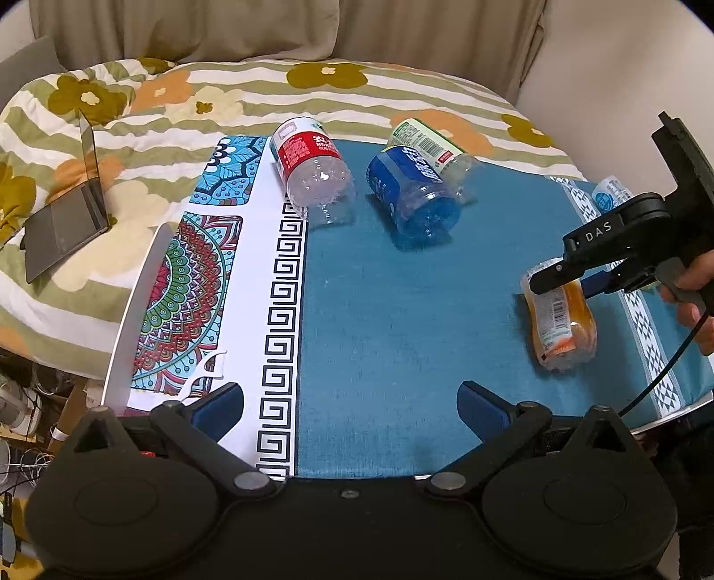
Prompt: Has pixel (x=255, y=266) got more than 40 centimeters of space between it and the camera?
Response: No.

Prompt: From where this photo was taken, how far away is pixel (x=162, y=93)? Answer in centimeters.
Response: Roughly 80.7 centimeters.

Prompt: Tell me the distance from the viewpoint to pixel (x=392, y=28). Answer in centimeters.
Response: Roughly 101.5 centimeters.

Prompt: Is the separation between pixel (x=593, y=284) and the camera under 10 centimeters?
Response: No.

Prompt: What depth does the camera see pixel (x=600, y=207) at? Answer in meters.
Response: Roughly 0.420 meters.

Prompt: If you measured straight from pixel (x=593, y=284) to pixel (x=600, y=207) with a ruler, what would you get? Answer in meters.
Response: Roughly 0.298 meters.

